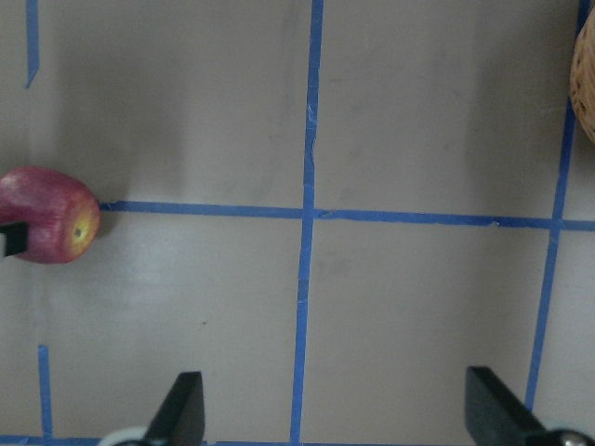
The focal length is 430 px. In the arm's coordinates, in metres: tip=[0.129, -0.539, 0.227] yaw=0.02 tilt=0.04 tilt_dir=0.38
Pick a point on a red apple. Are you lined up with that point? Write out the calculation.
Red apple: at (42, 197)
Where the gripper would land: (303, 258)
Offset right in the picture ≈ -0.206 m
Offset up in the picture ≈ 0.065 m
Picture right, in the arm's axes = (cos(yaw), sin(yaw)) = (cos(0.02), sin(0.02)) = (1.000, 0.020)
Picture up, in the arm's axes = (-sin(yaw), cos(yaw)) = (-0.020, 1.000)
Move = offset right · picture right + offset up · picture up = -0.206 · (1.000, 0.020) + 0.065 · (-0.020, 1.000) = (-0.207, 0.061) m
New position = tip + move = (0.129, -0.539) + (-0.207, 0.061) = (-0.078, -0.478) m
Distance to move = √((-0.207)² + 0.061²) = 0.216 m
Lined up (within 0.02 m)? 0.216 ≥ 0.02, so no
